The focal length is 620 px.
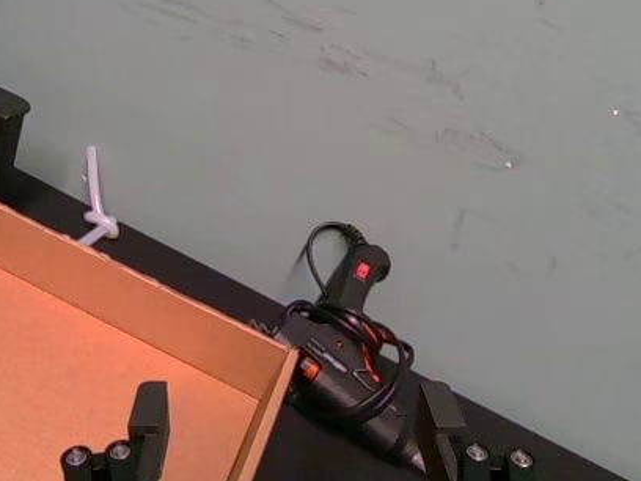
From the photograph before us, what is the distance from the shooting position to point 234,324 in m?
0.337

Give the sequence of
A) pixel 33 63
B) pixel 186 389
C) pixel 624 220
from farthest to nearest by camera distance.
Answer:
pixel 33 63 → pixel 624 220 → pixel 186 389

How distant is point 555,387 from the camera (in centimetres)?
42.8

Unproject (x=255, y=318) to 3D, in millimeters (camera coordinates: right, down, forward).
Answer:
(-44, 52, 416)

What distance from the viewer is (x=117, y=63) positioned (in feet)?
1.332

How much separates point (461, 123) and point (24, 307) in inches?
10.76

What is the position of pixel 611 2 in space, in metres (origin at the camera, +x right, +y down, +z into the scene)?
(0.153, -0.126, 0.331)

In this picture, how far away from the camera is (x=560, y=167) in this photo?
0.370 meters

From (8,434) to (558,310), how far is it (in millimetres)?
323

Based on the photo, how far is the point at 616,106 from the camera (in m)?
0.351

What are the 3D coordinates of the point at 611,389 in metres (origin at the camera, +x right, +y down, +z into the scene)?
(0.188, 0.096, 0.419)

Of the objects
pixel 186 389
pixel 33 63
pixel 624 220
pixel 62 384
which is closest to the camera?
pixel 62 384

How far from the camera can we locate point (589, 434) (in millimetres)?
436

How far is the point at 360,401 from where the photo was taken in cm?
34.0

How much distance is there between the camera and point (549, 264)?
1.298 ft

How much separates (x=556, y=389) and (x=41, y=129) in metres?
0.406

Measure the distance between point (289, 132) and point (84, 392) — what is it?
0.200 meters

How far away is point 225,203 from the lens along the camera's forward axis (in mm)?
429

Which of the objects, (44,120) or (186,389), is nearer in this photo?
(186,389)

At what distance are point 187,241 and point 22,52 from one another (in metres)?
0.179

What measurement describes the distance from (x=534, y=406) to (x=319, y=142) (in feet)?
0.762

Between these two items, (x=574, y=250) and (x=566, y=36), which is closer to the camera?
(x=566, y=36)

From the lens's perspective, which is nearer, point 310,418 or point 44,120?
point 310,418
